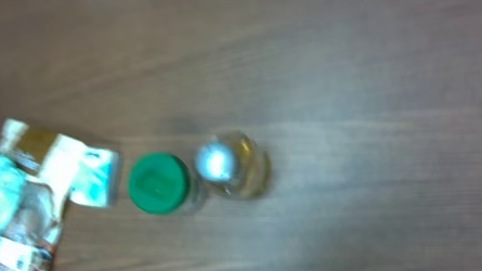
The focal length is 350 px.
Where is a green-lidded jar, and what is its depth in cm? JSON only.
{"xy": [166, 189], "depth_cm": 36.5}
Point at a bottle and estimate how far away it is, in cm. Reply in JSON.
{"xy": [233, 165], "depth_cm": 27.0}
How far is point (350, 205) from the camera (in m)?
0.386
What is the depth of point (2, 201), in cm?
46.0
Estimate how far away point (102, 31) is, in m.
0.502
